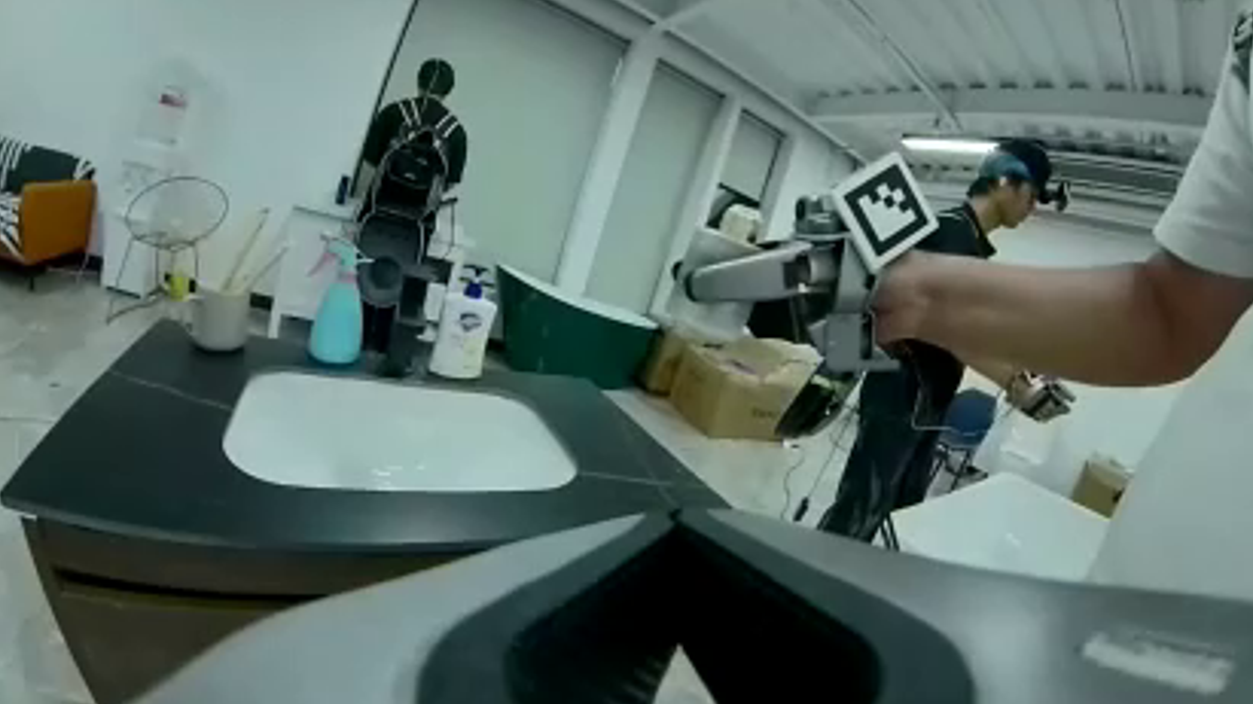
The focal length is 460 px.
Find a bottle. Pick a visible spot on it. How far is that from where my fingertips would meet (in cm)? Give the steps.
Where the fingertips would meet: pixel (685, 506), depth ~ 11.0 cm
Bottle: pixel (467, 315), depth ~ 75.0 cm
Forward = object depth - fingertip depth = 75.0 - 11.0 = 64.0 cm
Right of the fingertips ~ -32.4 cm
Down from the fingertips ~ -1.9 cm
Straight-line distance = sqrt(forward**2 + right**2 + down**2) = sqrt(64.0**2 + (-32.4)**2 + (-1.9)**2) = 71.8 cm
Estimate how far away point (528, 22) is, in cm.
303.8
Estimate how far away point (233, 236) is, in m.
2.259
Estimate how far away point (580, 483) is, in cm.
58.2
